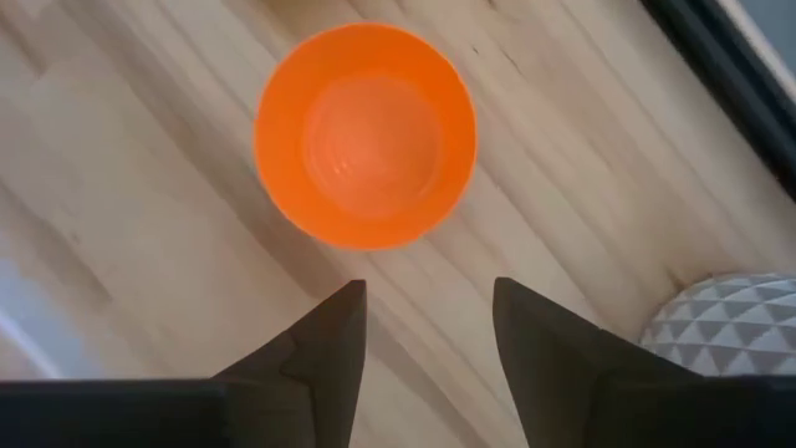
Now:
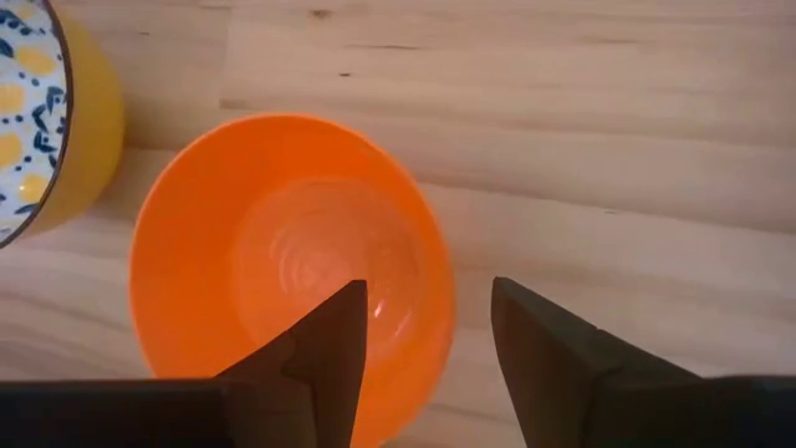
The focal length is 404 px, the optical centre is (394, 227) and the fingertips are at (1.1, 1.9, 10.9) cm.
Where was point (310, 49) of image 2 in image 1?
[469, 15]
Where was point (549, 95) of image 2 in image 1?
[557, 156]
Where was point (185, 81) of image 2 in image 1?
out of view
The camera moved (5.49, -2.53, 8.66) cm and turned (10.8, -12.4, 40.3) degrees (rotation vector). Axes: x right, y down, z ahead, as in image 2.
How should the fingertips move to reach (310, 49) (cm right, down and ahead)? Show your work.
In image 1: (469, 15)
Lens distortion: small
With the camera's turn undone = (469, 15) rotated by (-10.8, 12.4, -40.3) degrees = (422, 69)
Parallax in x = 422 - 310 = 112 px
Pixels from centre = 422 - 394 = 28 px
Depth = (focal length × move right - pixels from centre × move ahead) / parallax = (404 × 5.49 - 28 × 8.66) / 112 = (2217.96 - 242.48) / 112 = 1975.48 / 112 = 17.6 cm
Right of the camera = (x - centre x) × depth / focal length = (310 - 394) × 17.6 / 404 = -3.7 cm
Down from the camera = (y - centre y) × depth / focal length = (49 - 227) × 17.6 / 404 = -7.8 cm
From the fingertips = (right, down, depth) - fingertips = (-3.7, -7.8, 17.6) - (1.1, 1.9, 10.9) = (-4.8, -9.7, 6.7) cm
Would closing now pinch that exact spot? no
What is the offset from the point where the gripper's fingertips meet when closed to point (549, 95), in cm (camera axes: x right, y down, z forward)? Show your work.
In image 1: (557, 156)
Lens distortion: small
With the camera's turn undone = (557, 156) rotated by (-10.8, 12.4, -40.3) degrees = (585, 100)
Parallax in x = 585 - 549 = 36 px
Pixels from centre = 585 - 394 = 191 px
Depth = (focal length × move right - pixels from centre × move ahead) / parallax = (404 × 5.49 - 191 × 8.66) / 36 = (2217.96 - 1654.06) / 36 = 563.9 / 36 = 15.7 cm
Right of the camera = (x - centre x) × depth / focal length = (549 - 394) × 15.7 / 404 = 6.0 cm
Down from the camera = (y - centre y) × depth / focal length = (95 - 227) × 15.7 / 404 = -5.1 cm
From the fingertips = (right, down, depth) - fingertips = (6.0, -5.1, 15.7) - (1.1, 1.9, 10.9) = (4.9, -7.0, 4.8) cm
Would closing now pinch that exact spot? no
